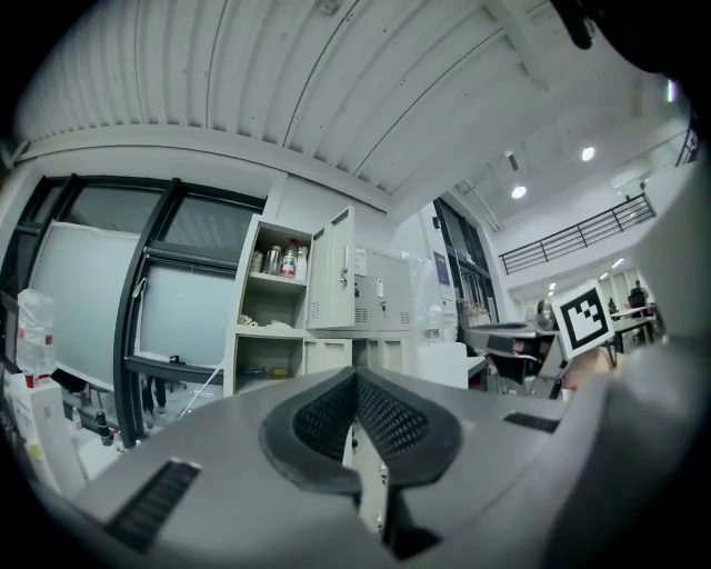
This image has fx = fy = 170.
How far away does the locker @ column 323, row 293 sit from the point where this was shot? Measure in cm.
That's 59.2 centimeters.
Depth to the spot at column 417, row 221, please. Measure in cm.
Around 218.7 centimeters.
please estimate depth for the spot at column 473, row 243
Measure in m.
Estimated at 4.456 meters.
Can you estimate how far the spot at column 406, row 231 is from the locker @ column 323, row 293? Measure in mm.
1706 millimeters or so.
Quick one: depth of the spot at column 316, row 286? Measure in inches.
Roughly 25.6 inches.
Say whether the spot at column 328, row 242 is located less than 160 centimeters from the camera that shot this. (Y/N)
Y
